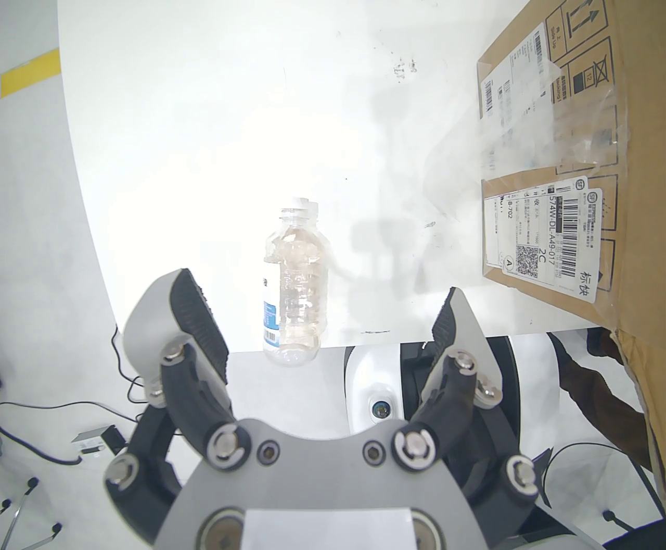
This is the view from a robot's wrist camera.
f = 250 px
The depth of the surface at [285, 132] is 0.278 m.
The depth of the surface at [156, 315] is 0.089 m.
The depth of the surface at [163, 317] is 0.089 m.
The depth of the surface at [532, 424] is 0.628 m.
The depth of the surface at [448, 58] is 0.250 m.
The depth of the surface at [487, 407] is 0.078 m.
